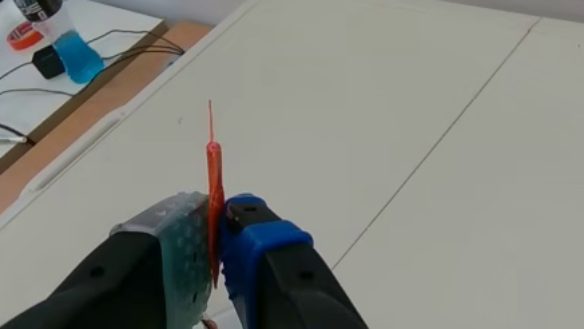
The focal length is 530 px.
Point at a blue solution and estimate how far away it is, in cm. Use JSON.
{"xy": [78, 55], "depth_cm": 93.8}
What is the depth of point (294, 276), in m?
0.092
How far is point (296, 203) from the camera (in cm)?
33.7
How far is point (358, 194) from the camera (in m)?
0.325
